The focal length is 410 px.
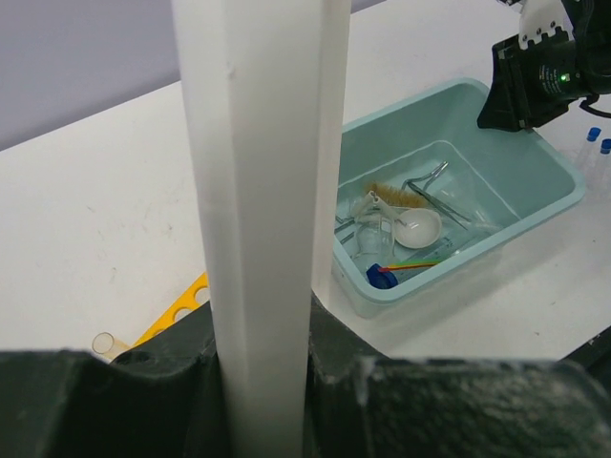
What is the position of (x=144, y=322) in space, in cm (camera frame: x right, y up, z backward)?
(-21.2, -12.2, -53.1)

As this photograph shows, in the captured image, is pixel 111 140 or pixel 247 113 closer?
pixel 247 113

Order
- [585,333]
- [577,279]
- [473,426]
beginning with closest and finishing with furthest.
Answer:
1. [473,426]
2. [585,333]
3. [577,279]

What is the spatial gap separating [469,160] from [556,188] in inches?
5.85

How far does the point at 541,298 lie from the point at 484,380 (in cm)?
60.2

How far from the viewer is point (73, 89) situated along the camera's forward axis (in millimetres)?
659

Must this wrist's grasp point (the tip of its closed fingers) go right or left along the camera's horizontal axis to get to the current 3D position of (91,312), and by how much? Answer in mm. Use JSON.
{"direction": "left", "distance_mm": 275}

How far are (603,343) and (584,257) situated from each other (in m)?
0.117

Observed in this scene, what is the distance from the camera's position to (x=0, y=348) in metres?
0.511

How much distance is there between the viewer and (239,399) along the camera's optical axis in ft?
0.251

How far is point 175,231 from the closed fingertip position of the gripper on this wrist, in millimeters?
482

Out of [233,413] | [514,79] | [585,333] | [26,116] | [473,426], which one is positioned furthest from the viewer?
[26,116]

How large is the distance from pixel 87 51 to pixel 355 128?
44.4 centimetres

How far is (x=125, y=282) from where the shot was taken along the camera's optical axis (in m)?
0.556

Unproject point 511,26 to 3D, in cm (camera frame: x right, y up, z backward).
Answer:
(39.6, 39.1, -81.4)

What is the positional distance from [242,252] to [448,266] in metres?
0.387

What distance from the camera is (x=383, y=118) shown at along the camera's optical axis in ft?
1.726

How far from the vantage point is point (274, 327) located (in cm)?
6.8

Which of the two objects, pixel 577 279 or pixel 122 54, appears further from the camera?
pixel 122 54

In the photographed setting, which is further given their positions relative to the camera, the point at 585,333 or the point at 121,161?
the point at 121,161

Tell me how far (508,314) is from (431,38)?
1.766 feet

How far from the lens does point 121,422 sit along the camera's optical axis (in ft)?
0.125

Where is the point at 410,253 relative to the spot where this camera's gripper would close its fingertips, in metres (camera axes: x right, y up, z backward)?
(0.158, -0.015, -0.431)

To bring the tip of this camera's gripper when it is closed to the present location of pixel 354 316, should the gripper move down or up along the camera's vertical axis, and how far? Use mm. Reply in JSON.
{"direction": "down", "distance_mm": 94}

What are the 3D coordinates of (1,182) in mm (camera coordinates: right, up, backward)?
(-489, 75, -635)

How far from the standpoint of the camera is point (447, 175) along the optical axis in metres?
0.644

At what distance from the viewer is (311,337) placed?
0.086 meters
